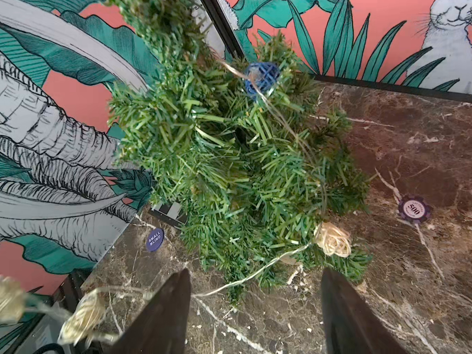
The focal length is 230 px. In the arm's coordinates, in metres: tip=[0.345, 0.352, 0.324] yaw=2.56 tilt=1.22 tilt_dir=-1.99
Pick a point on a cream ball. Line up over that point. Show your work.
Cream ball: at (332, 238)
Spot straight below the gripper: (345, 345)
Gap right in the picture ≈ 0.027 m (measured parallel to the ground, though from here the point appears left of the landing spot)
Gap up in the picture ≈ 0.051 m
Picture right, in the arm's axes = (cos(yaw), sin(yaw)) = (cos(2.56), sin(2.56)) = (-0.836, 0.549)
Picture up, in the arm's axes = (-sin(yaw), cos(yaw)) = (-0.549, -0.836)
Move = gap right × picture right + gap up × picture up = 0.027 × (-0.836, 0.549) + 0.051 × (-0.549, -0.836) = (-0.051, -0.028) m
Target = tip + move = (0.345, 0.352) + (-0.051, -0.028) = (0.294, 0.324) m
Distance to move = √((-0.051)² + (-0.028)²) = 0.058 m
Lined up to begin with (within 0.02 m)? 0.058 ≥ 0.02, so no
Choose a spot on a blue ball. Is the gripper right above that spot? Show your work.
Blue ball: at (261, 77)
Spot straight below the gripper: (345, 345)
Gap right in the picture ≈ 0.009 m (measured parallel to the ground, though from here the point appears left of the landing spot)
Gap up in the picture ≈ 0.129 m
Picture right, in the arm's axes = (cos(yaw), sin(yaw)) = (cos(2.56), sin(2.56)) = (-0.836, 0.549)
Picture up, in the arm's axes = (-sin(yaw), cos(yaw)) = (-0.549, -0.836)
Move = gap right × picture right + gap up × picture up = 0.009 × (-0.836, 0.549) + 0.129 × (-0.549, -0.836) = (-0.078, -0.103) m
Target = tip + move = (0.345, 0.352) + (-0.078, -0.103) = (0.267, 0.249) m
Distance to move = √((-0.078)² + (-0.103)²) = 0.129 m
Lined up (within 0.02 m)? 0.129 ≥ 0.02, so no
